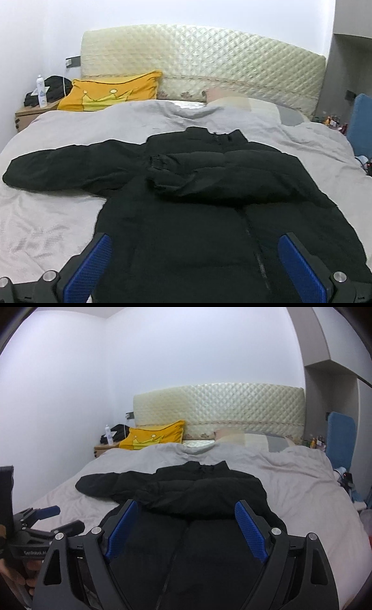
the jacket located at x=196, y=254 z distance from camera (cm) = 28
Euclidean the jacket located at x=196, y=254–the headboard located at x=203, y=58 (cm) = 114
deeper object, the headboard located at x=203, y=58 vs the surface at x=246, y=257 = headboard located at x=203, y=58
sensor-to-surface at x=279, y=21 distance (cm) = 102
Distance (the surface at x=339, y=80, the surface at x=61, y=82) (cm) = 208
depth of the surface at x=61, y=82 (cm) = 122
